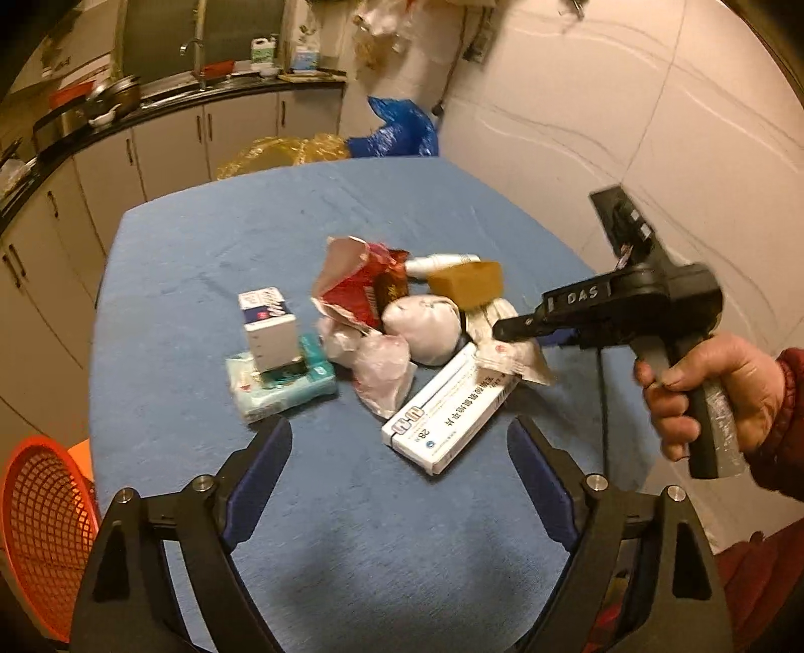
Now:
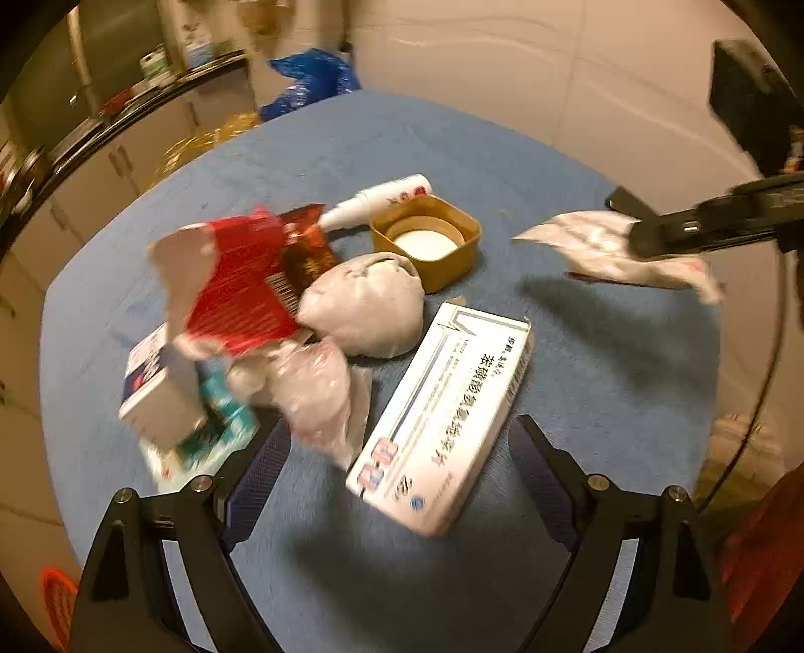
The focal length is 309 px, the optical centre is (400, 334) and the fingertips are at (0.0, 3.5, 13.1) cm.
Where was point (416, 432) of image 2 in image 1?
[437, 407]
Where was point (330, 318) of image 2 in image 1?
[404, 325]
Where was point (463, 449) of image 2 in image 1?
[464, 421]
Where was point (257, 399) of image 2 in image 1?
[342, 356]
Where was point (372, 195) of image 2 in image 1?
[441, 259]
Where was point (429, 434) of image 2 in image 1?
[445, 409]
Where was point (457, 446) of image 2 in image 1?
[461, 418]
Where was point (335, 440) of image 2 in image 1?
[386, 398]
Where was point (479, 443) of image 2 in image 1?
[475, 420]
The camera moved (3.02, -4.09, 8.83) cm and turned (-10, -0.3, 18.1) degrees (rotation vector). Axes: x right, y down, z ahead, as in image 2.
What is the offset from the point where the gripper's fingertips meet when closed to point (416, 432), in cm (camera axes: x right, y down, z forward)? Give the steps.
Match in image 1: (437, 407)
Lens distortion: small
Without the rotation = (437, 407) rotated by (10, 0.3, -18.1) degrees = (450, 338)
Parallax in y = 338 - 432 = -94 px
Pixels from centre = 338 - 334 = 4 px
Depth = (focal length × move down - pixels from centre × move ahead) / parallax = (309 × (-4.09) - 4 × 8.83) / (-94) = (-1263.81 - 35.32) / (-94) = -1299.13 / (-94) = 13.8 cm
Right of the camera ≈ 0.7 cm
Down from the camera ≈ 4.6 cm
From the fingertips = (right, down, depth) - fingertips = (0.7, 4.6, 13.8) - (0.0, 3.5, 13.1) = (0.7, 1.1, 0.7) cm
Between the fingers? maybe
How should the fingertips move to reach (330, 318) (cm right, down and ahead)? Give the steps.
Match in image 1: (404, 325)
Lens distortion: small
Without the rotation = (404, 325) rotated by (10, 0.3, -18.1) degrees = (394, 270)
Parallax in x = 394 - 330 = 64 px
Pixels from centre = 394 - 400 = -6 px
Depth = (focal length × move right - pixels from centre × move ahead) / parallax = (309 × 3.02 - (-6) × 8.83) / 64 = (933.18 - (-52.98)) / 64 = 986.16 / 64 = 15.4 cm
Right of the camera = (x - centre x) × depth / focal length = (330 - 400) × 15.4 / 309 = -3.5 cm
Down from the camera = (y - centre y) × depth / focal length = (318 - 334) × 15.4 / 309 = -0.8 cm
From the fingertips = (right, down, depth) - fingertips = (-3.5, -0.8, 15.4) - (0.0, 3.5, 13.1) = (-3.5, -4.3, 2.3) cm
Between the fingers? no
